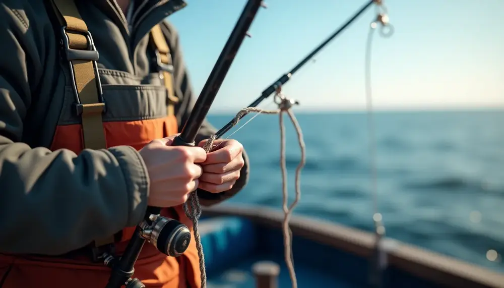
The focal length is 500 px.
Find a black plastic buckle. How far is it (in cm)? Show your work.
Location: (81, 56)
Endpoints: (73, 31), (104, 112)
Size in the image = sqrt((104 - 73)^2 + (112 - 31)^2) = 87 px
Real size: about 11.5 cm
Distance = focal length * real size / size in the image = 500 * 11.5 / 87 = 66.1 cm
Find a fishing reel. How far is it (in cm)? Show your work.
Location: (166, 235)
Endpoints: (140, 223), (188, 246)
Size in the image = sqrt((188 - 140)^2 + (246 - 223)^2) = 53 px
Real size: about 7.1 cm
Distance = focal length * real size / size in the image = 500 * 7.1 / 53 = 67.0 cm
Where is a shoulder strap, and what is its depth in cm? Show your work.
Location: (165, 65)
Endpoints: (156, 25), (174, 114)
Size in the image = sqrt((174 - 156)^2 + (114 - 25)^2) = 91 px
Real size: about 15.5 cm
Distance = focal length * real size / size in the image = 500 * 15.5 / 91 = 85.2 cm
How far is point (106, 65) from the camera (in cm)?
72.2
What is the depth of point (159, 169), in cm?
60.8
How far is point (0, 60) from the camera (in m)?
0.601
